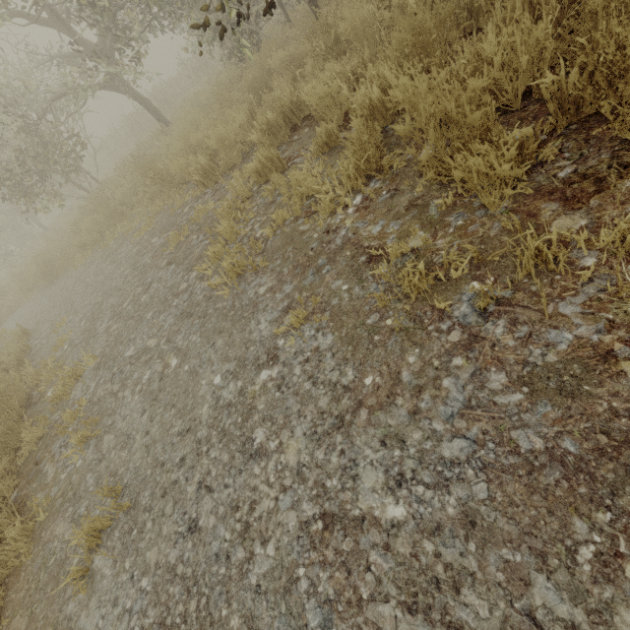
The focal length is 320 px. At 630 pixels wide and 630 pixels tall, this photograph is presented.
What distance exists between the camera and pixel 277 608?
4.13 ft

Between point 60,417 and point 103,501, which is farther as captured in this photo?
point 60,417

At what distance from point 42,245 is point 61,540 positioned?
1644 centimetres

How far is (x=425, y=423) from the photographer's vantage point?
133 centimetres

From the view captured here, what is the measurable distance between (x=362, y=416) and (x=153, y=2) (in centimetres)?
981

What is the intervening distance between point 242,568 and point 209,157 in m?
5.89

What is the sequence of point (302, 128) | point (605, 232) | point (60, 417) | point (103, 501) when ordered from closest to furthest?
point (605, 232) < point (103, 501) < point (60, 417) < point (302, 128)

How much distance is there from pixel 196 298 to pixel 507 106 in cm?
309

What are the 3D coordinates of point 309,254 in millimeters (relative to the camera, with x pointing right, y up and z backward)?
(-44, 493, -2564)

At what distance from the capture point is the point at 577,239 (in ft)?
4.55

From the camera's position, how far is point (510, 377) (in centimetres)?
125

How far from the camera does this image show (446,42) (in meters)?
3.05

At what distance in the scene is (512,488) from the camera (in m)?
1.06

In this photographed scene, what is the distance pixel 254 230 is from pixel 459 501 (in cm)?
304

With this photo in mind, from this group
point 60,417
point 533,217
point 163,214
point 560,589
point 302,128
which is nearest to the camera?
point 560,589

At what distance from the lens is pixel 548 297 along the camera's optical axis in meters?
1.34

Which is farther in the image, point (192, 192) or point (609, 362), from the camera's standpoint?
point (192, 192)

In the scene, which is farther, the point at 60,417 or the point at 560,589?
the point at 60,417

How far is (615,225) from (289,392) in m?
1.74

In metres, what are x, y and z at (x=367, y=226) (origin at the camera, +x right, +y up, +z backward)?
(0.39, 0.65, -2.33)

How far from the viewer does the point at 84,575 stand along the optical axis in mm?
1970

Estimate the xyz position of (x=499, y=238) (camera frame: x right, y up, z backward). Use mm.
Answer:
(958, 396, -1636)

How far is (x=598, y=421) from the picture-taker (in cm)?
104
